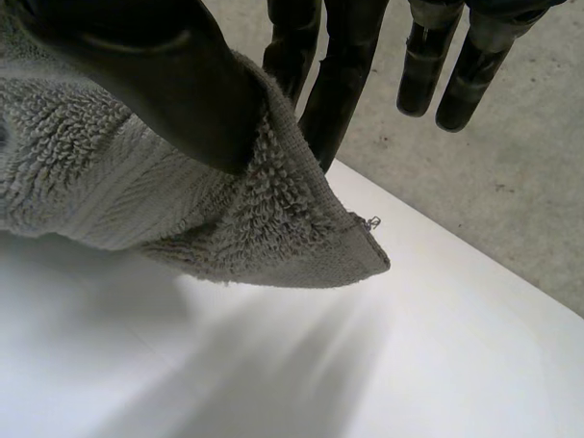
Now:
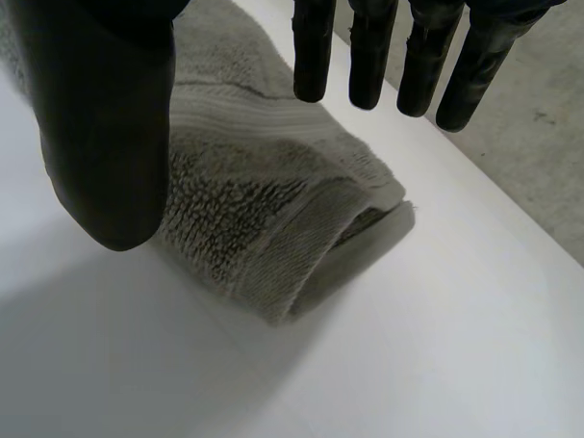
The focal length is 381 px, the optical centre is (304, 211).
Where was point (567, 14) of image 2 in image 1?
[498, 106]
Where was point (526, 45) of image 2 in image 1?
[472, 132]
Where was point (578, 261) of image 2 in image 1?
[569, 307]
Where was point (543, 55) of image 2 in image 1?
[488, 138]
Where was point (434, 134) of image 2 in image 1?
[413, 212]
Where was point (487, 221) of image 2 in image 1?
[475, 293]
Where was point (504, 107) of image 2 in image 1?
[468, 183]
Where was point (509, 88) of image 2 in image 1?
[467, 167]
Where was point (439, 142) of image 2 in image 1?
[419, 224]
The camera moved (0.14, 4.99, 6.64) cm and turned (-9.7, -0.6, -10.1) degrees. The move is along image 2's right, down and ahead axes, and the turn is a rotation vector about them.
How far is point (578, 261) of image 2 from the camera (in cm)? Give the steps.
In image 1: (569, 307)
Lens distortion: small
Corrected for the turn = (569, 307) rotated by (9.7, 0.6, 10.1) degrees = (550, 285)
Parallax in x = 550 − 578 = -28 px
Pixels from centre = 550 − 304 = 246 px
Depth = (focal length × move right − pixels from centre × move ahead) ÷ parallax = (381 × 0.14 − 246 × 6.64) ÷ (-28) = (53.34 − 1633.44) ÷ (-28) = -1580.1 ÷ (-28) = 56.4 cm
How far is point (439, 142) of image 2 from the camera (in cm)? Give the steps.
In image 1: (419, 224)
Lens distortion: small
Corrected for the turn = (419, 224) rotated by (9.7, 0.6, 10.1) degrees = (425, 180)
Parallax in y = 180 − 142 = 38 px
Pixels from centre = 180 − 211 = -31 px
Depth = (focal length × move down − pixels from centre × move ahead) ÷ parallax = (381 × 4.99 − (-31) × 6.64) ÷ 38 = (1901.19 − (-205.84)) ÷ 38 = 2107.03 ÷ 38 = 55.4 cm
